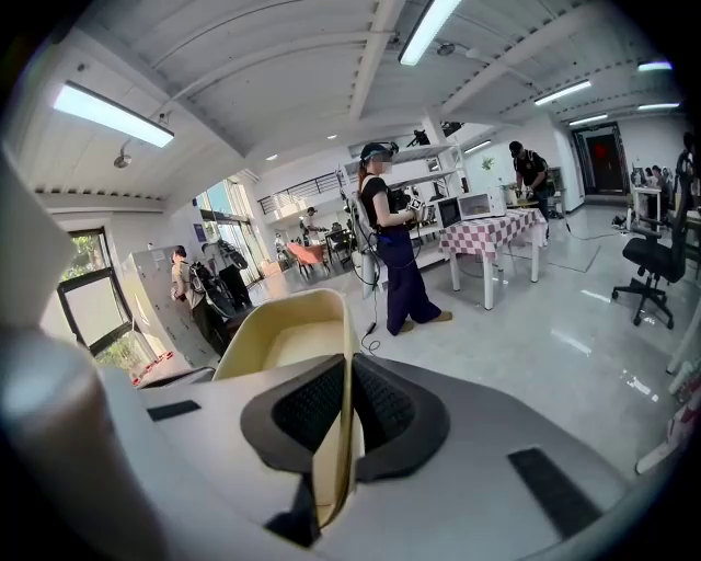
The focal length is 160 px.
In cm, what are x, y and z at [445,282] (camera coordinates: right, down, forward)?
(122.1, 5.1, 203.8)

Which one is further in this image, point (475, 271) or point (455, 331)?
point (475, 271)

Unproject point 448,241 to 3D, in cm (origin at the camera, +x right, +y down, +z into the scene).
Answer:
(96.4, -37.3, 152.5)

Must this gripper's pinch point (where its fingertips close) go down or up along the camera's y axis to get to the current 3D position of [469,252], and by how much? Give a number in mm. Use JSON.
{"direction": "up", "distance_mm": 280}

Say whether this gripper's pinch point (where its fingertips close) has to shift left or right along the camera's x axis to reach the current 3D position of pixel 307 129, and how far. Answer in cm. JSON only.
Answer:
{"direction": "left", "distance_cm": 73.4}

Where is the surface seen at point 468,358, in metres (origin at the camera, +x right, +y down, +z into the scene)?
(0.799, 0.562, 0.950)

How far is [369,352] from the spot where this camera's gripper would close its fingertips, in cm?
140.8

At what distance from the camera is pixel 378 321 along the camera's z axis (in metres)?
1.75

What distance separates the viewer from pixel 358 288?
2812mm

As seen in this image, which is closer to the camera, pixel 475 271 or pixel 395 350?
pixel 395 350

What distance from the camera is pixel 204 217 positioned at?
135.81 inches

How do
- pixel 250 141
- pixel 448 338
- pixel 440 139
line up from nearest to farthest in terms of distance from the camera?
pixel 448 338, pixel 250 141, pixel 440 139

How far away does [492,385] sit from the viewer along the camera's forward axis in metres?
0.70

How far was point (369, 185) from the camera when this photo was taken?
1.09m

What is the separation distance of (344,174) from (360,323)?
1853 millimetres

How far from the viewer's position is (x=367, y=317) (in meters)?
1.91

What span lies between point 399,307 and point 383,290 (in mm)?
1043

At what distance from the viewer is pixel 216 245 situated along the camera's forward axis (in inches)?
102.95

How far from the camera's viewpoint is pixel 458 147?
1945 mm

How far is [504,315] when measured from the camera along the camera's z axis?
3.688ft

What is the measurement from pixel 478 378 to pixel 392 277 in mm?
946

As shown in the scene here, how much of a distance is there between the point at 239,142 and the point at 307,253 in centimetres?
235.4

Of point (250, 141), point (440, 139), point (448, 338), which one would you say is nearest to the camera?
point (448, 338)

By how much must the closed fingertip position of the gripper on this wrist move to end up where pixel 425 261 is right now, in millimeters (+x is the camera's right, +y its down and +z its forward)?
(1135, -320, 2358)

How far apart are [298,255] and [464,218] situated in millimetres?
3011

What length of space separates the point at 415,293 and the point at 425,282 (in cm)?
98.4

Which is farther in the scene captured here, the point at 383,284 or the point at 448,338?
the point at 383,284
